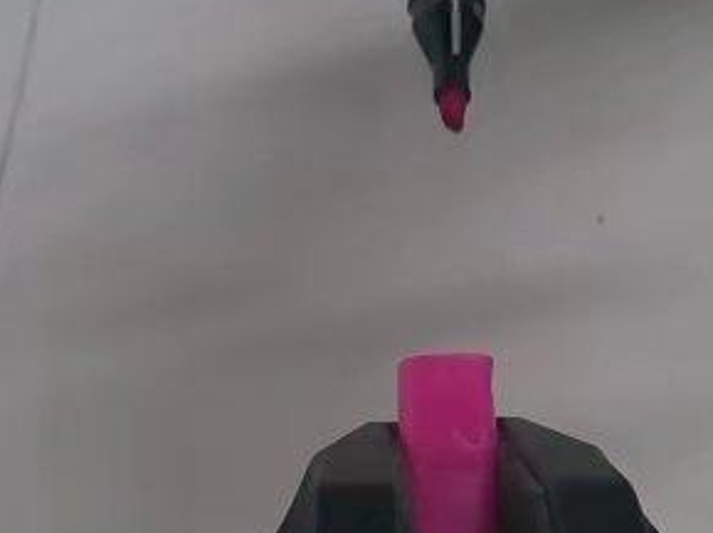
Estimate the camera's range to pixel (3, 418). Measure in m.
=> 0.247m
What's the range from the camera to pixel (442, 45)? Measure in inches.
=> 5.4in
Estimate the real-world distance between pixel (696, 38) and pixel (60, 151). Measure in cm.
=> 18.7cm
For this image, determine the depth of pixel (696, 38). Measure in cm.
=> 24.7cm
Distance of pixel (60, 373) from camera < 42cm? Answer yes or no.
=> Yes
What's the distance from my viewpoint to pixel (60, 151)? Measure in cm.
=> 30.6cm
